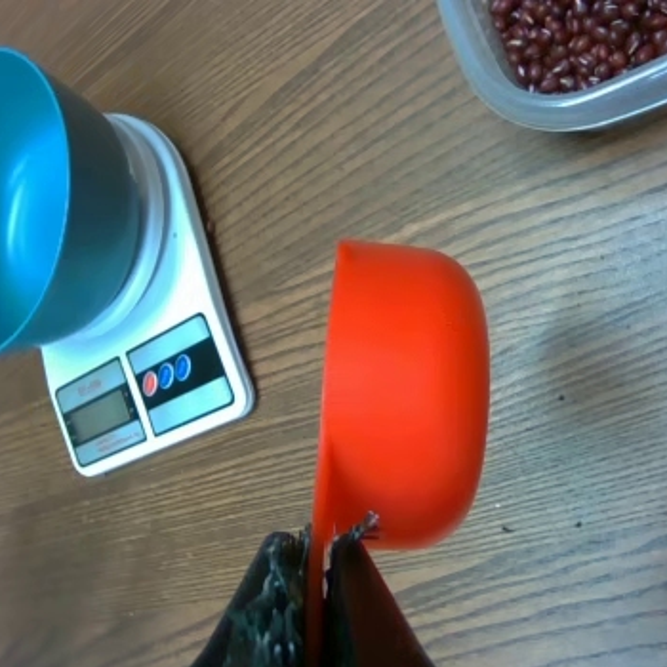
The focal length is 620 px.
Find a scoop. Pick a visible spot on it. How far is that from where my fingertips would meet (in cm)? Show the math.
Where the fingertips would meet: pixel (327, 567), depth ≈ 9.5 cm
Scoop: pixel (406, 345), depth ≈ 10.4 cm
Forward = object depth - fingertip depth = 10.4 - 9.5 = 0.9 cm
Right of the fingertips ≈ 1.3 cm
Down from the fingertips ≈ -3.4 cm
Total distance = √(forward² + right² + down²) = √(0.9² + 1.3² + (-3.4)²) = 3.7 cm
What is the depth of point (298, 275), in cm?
34.4
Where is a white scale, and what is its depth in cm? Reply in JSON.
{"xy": [149, 382], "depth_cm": 37.2}
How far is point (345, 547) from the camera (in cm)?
8.6
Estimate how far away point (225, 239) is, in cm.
37.2
